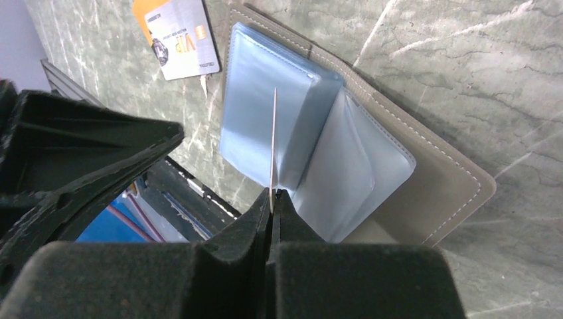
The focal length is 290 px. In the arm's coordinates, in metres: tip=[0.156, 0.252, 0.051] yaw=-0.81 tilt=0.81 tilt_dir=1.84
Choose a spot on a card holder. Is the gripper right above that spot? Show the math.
Card holder: at (425, 193)
Spot straight below the gripper: (308, 173)
Offset right in the picture ~ 0.060 m
Offset up in the picture ~ 0.011 m (as if seen from straight overhead; perspective puts the point's pixel below the landing spot)
Picture right, in the arm's axes = (cos(yaw), sin(yaw)) = (cos(-0.81), sin(-0.81)) = (0.689, -0.724)
Picture up, in the arm's axes = (-sin(yaw), cos(yaw)) = (0.724, 0.689)
Move = offset right * picture right + offset up * picture up = 0.060 * (0.689, -0.724) + 0.011 * (0.724, 0.689) = (0.049, -0.036) m
Target = tip + move = (0.156, 0.252) + (0.049, -0.036) = (0.205, 0.216) m
Distance to move = sqrt(0.049**2 + (-0.036)**2) = 0.061 m
Lined up (within 0.02 m)? 0.061 >= 0.02, so no
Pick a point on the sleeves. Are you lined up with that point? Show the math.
Sleeves: at (265, 100)
Spot straight below the gripper: (308, 173)
Offset right in the picture ~ -0.026 m
Offset up in the picture ~ 0.039 m
Picture right, in the arm's axes = (cos(yaw), sin(yaw)) = (cos(-0.81), sin(-0.81)) = (0.689, -0.724)
Picture up, in the arm's axes = (-sin(yaw), cos(yaw)) = (0.724, 0.689)
Move = offset right * picture right + offset up * picture up = -0.026 * (0.689, -0.724) + 0.039 * (0.724, 0.689) = (0.010, 0.046) m
Target = tip + move = (0.156, 0.252) + (0.010, 0.046) = (0.166, 0.298) m
Distance to move = sqrt(0.010**2 + 0.046**2) = 0.047 m
Lined up (within 0.02 m)? 0.047 >= 0.02, so no
